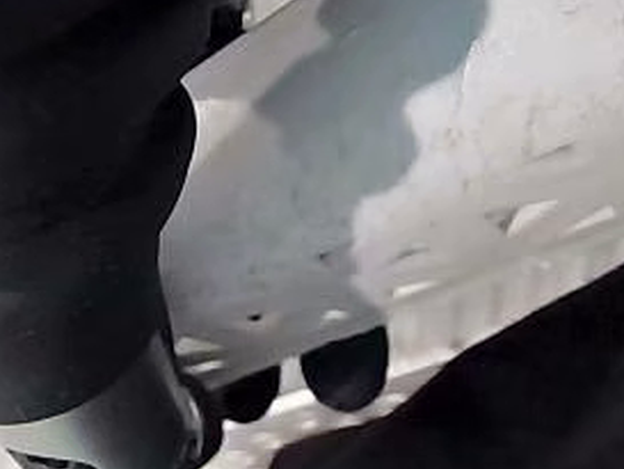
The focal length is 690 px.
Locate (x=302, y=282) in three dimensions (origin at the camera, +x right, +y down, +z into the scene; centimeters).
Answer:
(-0.1, 0.6, 9.3)

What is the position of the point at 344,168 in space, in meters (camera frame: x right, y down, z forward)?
(0.004, -0.008, 0.083)

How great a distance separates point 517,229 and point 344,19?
0.036 metres

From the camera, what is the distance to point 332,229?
0.086 m

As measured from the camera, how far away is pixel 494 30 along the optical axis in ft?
0.239

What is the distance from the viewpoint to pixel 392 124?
7.9 centimetres

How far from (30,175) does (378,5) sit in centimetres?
4.4

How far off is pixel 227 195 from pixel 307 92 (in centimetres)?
1.7

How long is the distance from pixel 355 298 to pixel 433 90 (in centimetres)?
3.6

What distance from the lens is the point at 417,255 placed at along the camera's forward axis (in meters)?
0.091

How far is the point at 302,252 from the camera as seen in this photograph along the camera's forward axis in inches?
3.48

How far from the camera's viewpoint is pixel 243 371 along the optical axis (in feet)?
0.401

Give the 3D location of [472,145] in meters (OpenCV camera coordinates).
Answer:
(0.018, -0.010, 0.078)

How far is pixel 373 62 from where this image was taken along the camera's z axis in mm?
78

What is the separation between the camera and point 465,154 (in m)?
0.079

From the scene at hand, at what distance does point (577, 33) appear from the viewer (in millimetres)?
71
